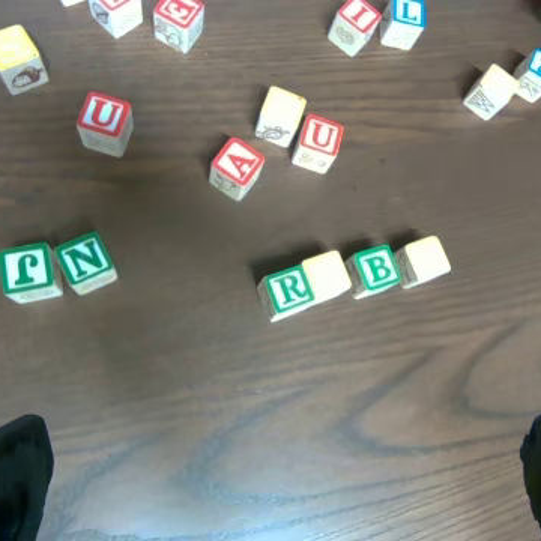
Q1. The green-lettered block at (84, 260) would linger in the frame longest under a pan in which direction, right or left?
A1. left

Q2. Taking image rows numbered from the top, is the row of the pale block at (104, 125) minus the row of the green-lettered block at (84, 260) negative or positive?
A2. negative

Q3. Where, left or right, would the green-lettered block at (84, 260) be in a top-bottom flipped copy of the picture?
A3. left

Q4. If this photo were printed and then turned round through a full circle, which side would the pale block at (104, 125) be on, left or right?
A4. left

